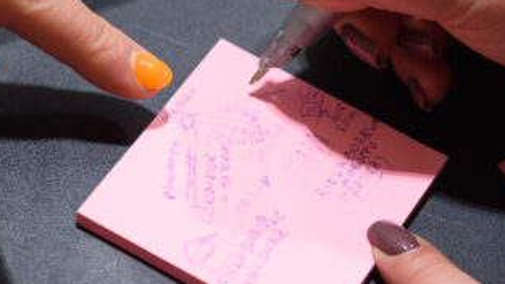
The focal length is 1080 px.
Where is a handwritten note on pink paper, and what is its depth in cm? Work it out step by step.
Pixel: (262, 196)
Opposite edges: (107, 176), (410, 212)
Apparent size = √((410 - 107)² + (212 - 176)²) = 305 px
Physical size ≈ 8.1 cm
Depth = focal length × physical size / apparent size = 1080 × 8.1 / 305 = 28.7 cm
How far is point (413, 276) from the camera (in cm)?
27.2
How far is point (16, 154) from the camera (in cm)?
28.9
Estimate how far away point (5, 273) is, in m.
0.271
